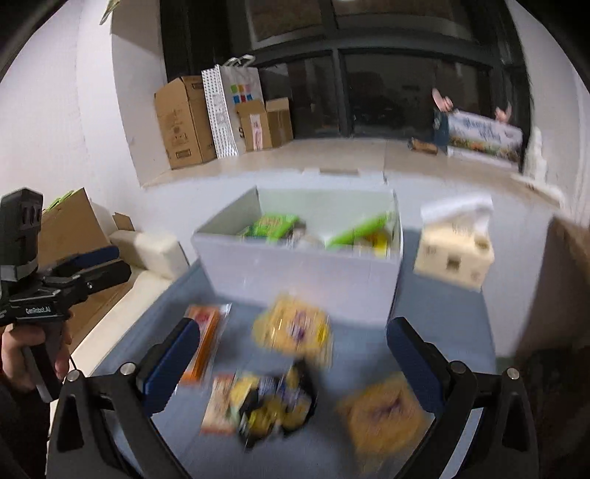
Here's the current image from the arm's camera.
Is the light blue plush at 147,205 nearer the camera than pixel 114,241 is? I don't see any light blue plush in this image.
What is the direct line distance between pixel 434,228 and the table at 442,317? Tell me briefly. Looks like 13.8cm.
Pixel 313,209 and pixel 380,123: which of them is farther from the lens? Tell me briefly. That would be pixel 380,123.
